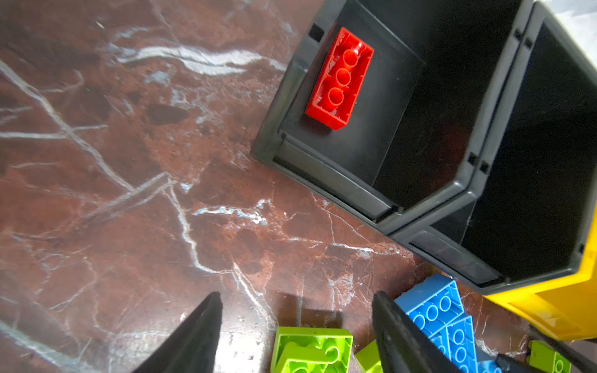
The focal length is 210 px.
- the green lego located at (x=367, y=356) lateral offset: right 6 cm
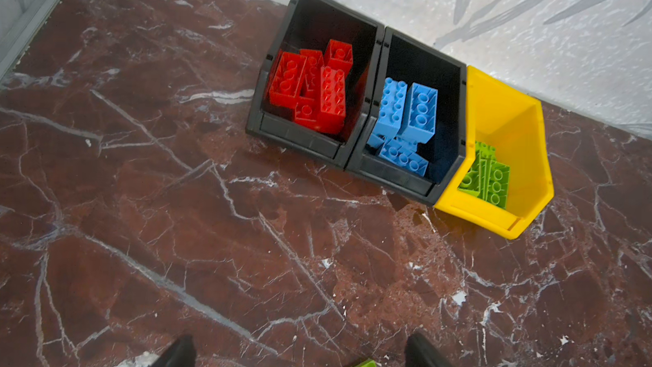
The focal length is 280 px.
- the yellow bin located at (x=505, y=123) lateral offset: right 30 cm
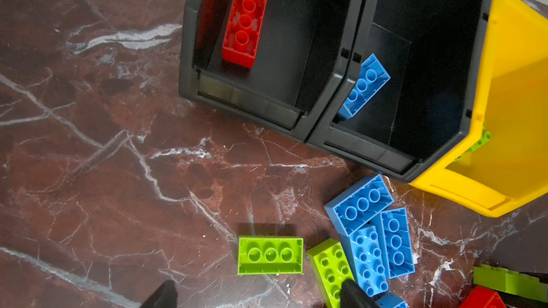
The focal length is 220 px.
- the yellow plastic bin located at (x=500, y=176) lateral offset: right 27 cm
